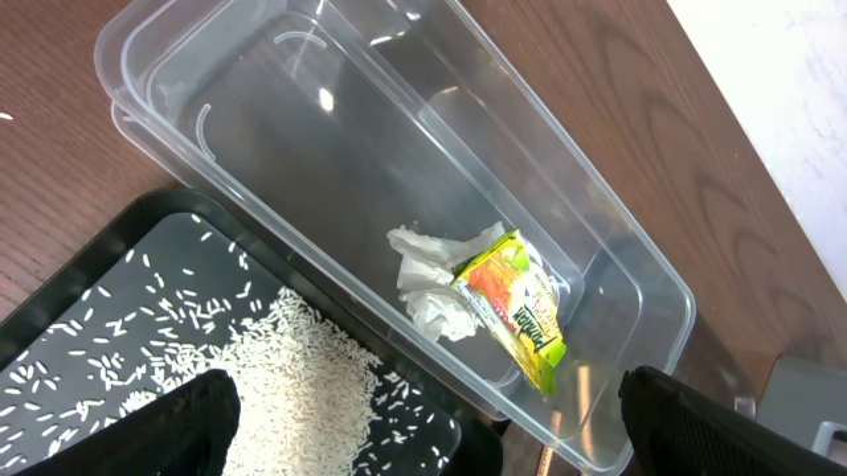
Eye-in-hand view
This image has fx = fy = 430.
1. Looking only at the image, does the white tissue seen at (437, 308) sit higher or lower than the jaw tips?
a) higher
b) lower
a) higher
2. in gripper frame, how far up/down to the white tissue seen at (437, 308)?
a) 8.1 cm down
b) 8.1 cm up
a) 8.1 cm down
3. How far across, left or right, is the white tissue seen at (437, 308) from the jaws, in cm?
0.7 cm right
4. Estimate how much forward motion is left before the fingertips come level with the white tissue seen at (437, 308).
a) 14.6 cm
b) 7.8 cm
a) 14.6 cm
